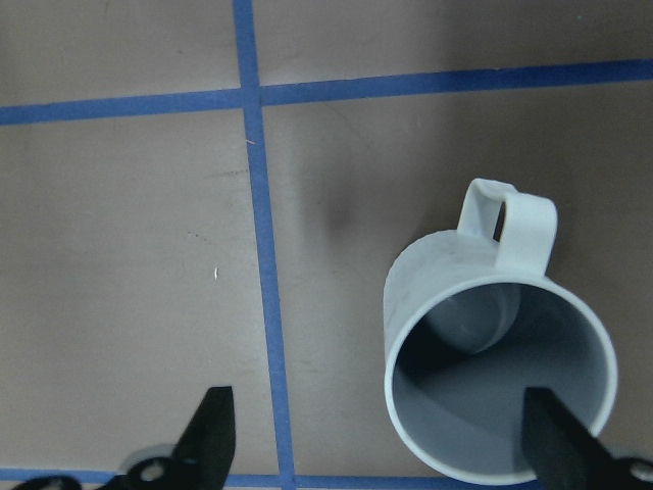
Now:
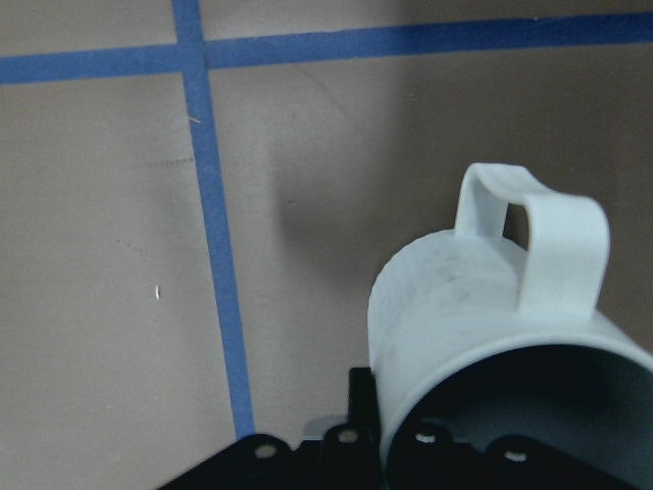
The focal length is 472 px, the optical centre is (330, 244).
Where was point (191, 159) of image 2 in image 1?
[246, 171]
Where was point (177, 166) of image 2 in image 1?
[236, 176]
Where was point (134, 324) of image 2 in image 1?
[196, 299]
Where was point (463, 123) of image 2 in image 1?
[447, 143]
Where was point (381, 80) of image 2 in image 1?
[386, 113]
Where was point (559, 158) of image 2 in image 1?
[521, 170]
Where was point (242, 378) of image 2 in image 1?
[278, 345]
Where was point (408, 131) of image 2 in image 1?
[407, 149]
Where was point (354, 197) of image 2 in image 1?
[367, 199]
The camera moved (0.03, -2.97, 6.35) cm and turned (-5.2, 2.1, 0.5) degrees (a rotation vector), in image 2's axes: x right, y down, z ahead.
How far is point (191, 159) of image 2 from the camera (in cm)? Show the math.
Match in image 1: (246, 171)
Lens distortion: small
Corrected for the turn = (246, 171) rotated by (5.2, -2.1, -0.5) degrees = (225, 127)
Parallax in x = 225 - 191 = 34 px
Pixels from centre = 225 - 330 = -105 px
Depth = (focal length * move right - pixels from centre * move ahead) / parallax = (472 * 0.03 - (-105) * 6.35) / 34 = (14.16 - (-666.75)) / 34 = 680.91 / 34 = 20.0 cm
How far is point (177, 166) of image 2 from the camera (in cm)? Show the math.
Match in image 1: (236, 176)
Lens distortion: small
Corrected for the turn = (236, 176) rotated by (5.2, -2.1, -0.5) degrees = (215, 132)
Parallax in x = 215 - 177 = 38 px
Pixels from centre = 215 - 330 = -115 px
Depth = (focal length * move right - pixels from centre * move ahead) / parallax = (472 * 0.03 - (-115) * 6.35) / 38 = (14.16 - (-730.25)) / 38 = 744.41 / 38 = 19.6 cm
